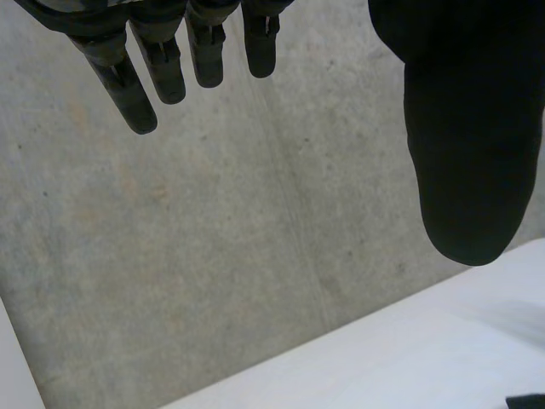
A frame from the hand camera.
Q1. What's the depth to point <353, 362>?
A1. 64.8 centimeters from the camera.

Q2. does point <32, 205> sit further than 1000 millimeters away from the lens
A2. No

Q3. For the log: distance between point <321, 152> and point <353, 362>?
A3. Roughly 43.7 centimeters in a straight line.

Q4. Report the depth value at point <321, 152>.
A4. It's roughly 74.0 centimeters from the lens.

